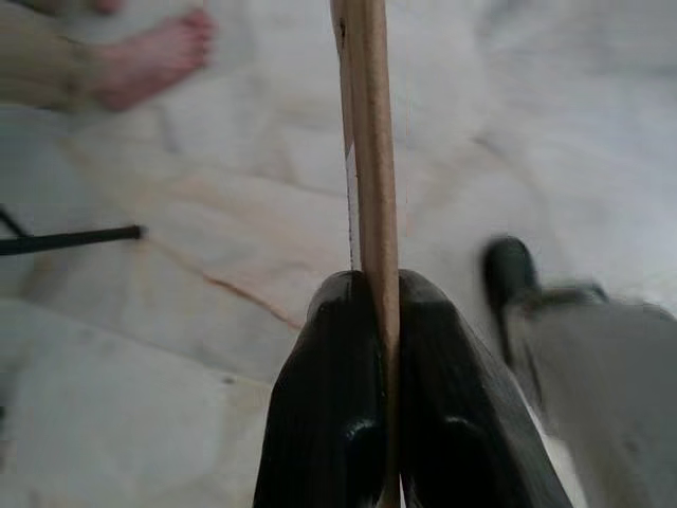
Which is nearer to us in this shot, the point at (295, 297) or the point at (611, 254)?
point at (611, 254)
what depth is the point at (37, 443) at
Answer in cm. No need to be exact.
82
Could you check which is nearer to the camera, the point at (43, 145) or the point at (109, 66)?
point at (109, 66)
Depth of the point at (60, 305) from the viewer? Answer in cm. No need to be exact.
83
